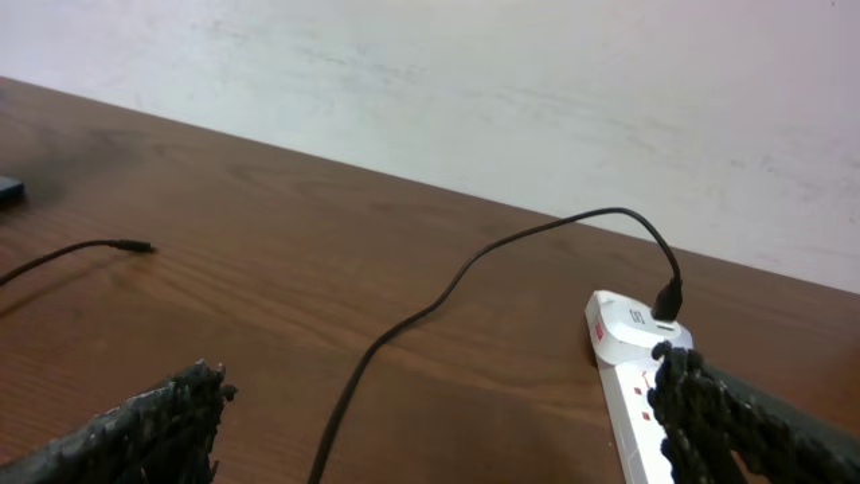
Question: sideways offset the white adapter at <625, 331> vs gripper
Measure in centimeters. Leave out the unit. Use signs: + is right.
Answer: 14.9

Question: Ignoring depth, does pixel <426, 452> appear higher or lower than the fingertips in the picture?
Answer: lower

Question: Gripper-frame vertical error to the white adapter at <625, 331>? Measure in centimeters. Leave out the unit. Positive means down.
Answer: 12.7

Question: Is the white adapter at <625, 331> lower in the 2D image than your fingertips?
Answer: no

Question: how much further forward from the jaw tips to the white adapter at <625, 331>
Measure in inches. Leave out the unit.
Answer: 7.8

